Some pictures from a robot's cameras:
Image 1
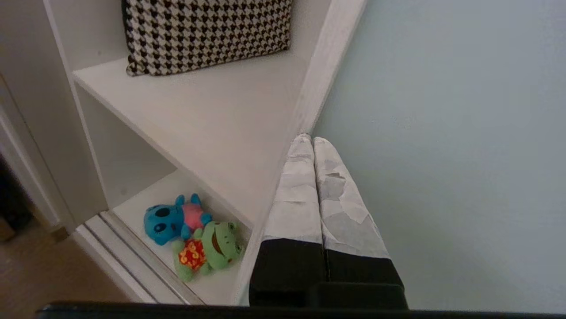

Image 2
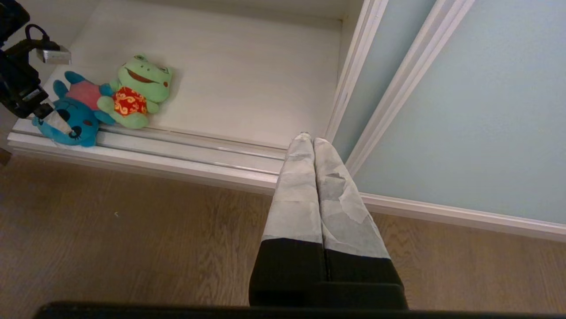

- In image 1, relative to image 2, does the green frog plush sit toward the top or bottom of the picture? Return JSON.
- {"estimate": "bottom"}
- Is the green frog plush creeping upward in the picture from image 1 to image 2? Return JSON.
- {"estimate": "yes"}
